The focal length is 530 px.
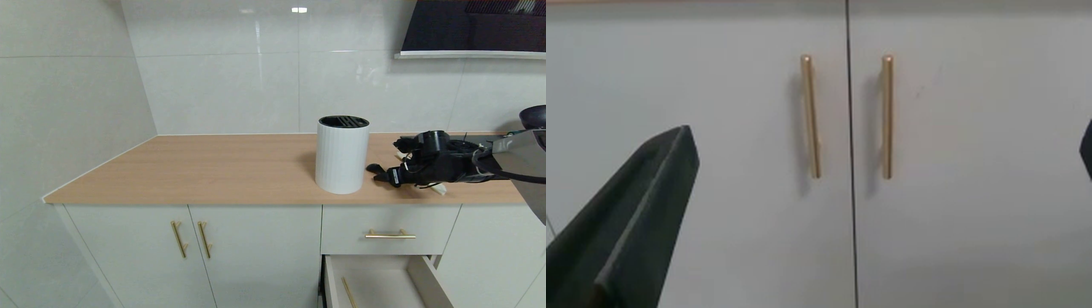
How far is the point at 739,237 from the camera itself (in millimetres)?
678

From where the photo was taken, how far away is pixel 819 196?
63.1cm

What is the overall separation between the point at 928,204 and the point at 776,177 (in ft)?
0.61

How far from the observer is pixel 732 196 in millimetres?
640

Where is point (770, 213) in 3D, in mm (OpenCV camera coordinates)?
(-58, 74, 653)

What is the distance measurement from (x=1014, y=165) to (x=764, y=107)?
28.9 centimetres

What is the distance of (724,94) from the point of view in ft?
1.84

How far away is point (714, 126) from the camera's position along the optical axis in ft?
1.92

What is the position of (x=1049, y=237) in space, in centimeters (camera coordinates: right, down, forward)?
(29.4, 10.7, 64.6)

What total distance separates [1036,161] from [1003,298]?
238mm

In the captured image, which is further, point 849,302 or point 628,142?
point 849,302

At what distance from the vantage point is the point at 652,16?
0.52m

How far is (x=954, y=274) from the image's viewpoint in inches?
27.34

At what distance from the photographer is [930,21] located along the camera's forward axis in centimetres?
49.7

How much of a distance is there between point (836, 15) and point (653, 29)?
0.18 metres

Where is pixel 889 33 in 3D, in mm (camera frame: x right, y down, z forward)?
(69, -117, 506)

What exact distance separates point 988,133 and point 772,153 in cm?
24.2

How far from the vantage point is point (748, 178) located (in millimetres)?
624

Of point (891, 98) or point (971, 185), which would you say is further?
point (971, 185)

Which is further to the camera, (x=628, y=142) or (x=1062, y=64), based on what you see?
(x=628, y=142)

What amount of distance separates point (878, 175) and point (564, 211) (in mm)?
396

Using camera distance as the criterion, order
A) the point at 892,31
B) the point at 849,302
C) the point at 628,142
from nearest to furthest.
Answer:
the point at 892,31, the point at 628,142, the point at 849,302

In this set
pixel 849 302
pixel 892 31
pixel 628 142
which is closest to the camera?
pixel 892 31
